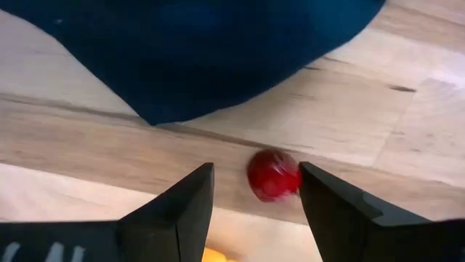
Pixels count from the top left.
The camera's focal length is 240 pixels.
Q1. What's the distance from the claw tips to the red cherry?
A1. About 0.9 cm.

